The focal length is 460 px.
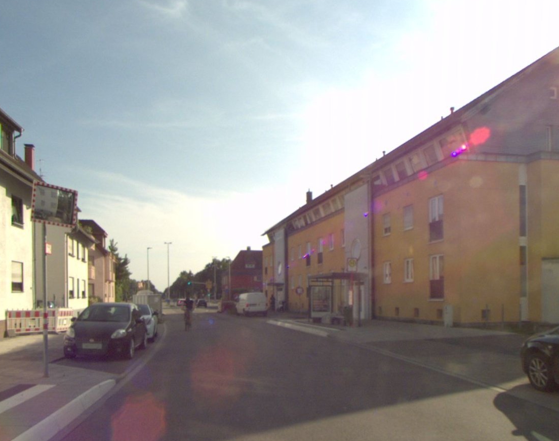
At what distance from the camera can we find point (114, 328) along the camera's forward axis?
36.3 ft

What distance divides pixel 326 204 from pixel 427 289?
56.5 ft

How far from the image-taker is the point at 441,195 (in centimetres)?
2267

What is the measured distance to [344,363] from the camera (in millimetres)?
10834

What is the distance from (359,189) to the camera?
30.2m

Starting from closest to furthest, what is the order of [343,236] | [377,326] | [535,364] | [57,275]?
[535,364], [377,326], [57,275], [343,236]

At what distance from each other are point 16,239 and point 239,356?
1199 centimetres

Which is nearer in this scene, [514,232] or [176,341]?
[176,341]

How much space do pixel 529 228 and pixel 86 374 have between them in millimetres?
20132

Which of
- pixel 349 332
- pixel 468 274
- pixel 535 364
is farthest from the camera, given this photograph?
pixel 468 274

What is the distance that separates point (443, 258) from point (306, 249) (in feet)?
65.0

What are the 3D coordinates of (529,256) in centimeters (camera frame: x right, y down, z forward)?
(1127, 178, 2178)

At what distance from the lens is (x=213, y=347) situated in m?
14.8

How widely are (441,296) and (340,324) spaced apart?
5.12m

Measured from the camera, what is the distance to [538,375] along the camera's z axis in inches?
282

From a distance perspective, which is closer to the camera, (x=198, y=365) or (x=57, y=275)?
(x=198, y=365)

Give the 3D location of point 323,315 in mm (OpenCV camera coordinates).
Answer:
(2434, 5371, 25540)

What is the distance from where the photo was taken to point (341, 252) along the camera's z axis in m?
33.9

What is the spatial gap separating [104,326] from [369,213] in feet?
67.5

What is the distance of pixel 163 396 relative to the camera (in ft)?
24.5

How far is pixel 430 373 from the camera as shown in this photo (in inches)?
378

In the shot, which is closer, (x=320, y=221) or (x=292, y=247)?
(x=320, y=221)

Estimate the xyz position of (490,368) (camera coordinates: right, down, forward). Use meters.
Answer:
(4.52, 3.19, 9.81)
